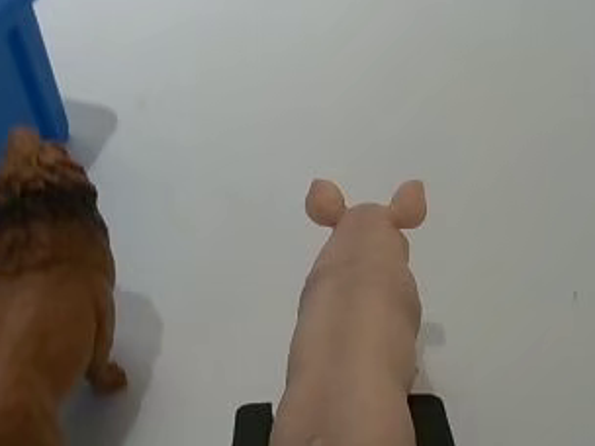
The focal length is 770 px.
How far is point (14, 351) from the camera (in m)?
0.178
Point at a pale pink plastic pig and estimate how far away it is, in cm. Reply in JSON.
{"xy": [351, 325], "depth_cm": 16.6}
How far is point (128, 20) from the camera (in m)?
0.365
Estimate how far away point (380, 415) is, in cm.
15.4
